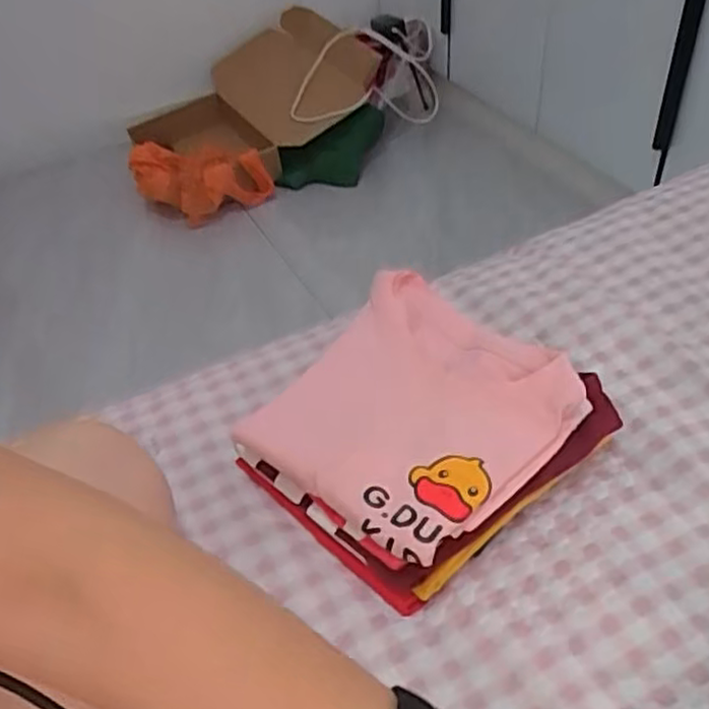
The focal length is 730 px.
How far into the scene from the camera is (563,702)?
0.43 m

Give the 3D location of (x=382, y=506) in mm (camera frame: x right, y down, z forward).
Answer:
(18, 99, 474)

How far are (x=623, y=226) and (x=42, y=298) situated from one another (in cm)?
160.1

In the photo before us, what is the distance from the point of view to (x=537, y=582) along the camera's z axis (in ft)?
1.61

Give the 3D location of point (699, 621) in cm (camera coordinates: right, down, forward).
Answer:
(21.8, 16.8, 45.9)

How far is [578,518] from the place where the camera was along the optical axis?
0.53 metres

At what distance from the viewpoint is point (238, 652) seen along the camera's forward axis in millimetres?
267

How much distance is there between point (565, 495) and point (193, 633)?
0.35 m

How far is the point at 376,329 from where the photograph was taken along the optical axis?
61.4 cm

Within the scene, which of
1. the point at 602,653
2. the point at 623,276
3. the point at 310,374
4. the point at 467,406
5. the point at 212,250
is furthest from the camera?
the point at 212,250

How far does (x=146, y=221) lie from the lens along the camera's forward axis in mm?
1704

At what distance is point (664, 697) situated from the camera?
43.2 cm

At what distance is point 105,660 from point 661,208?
0.75 meters

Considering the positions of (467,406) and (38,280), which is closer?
(467,406)

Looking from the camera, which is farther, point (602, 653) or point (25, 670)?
point (602, 653)

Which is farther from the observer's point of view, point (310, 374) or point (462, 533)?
point (310, 374)

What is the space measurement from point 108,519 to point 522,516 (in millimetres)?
342

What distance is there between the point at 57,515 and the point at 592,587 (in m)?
0.36

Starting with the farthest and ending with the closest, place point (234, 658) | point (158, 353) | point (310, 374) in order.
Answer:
point (158, 353) > point (310, 374) > point (234, 658)

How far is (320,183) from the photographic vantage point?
178.1cm

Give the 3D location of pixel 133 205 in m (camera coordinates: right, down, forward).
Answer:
(-0.518, -0.349, 1.705)

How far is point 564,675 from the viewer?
1.438 feet

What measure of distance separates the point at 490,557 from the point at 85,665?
0.31 m
